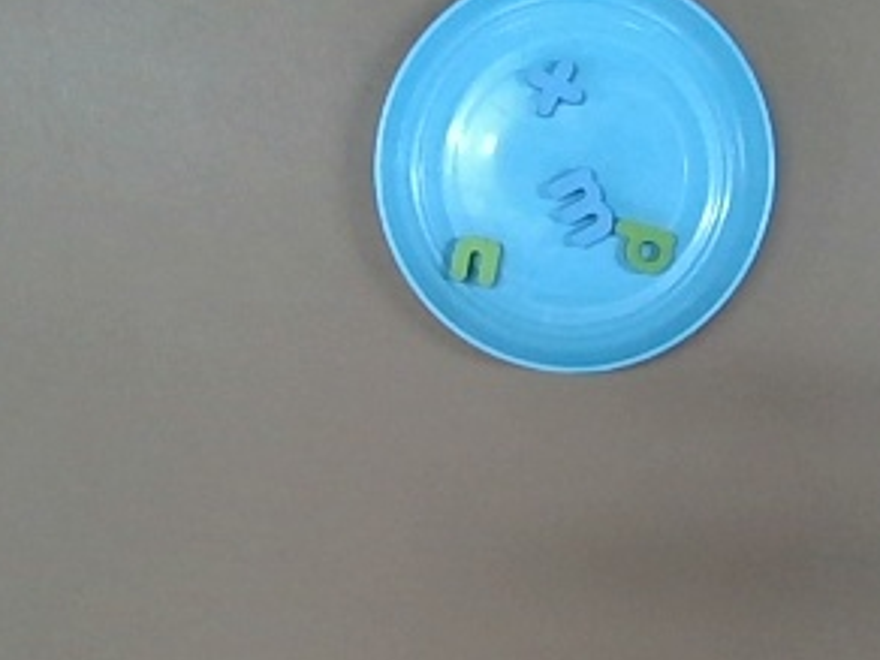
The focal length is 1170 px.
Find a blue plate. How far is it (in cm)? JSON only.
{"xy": [577, 134], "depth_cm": 59.6}
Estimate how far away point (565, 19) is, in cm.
57.7
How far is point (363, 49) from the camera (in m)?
0.59
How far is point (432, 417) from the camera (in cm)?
62.8
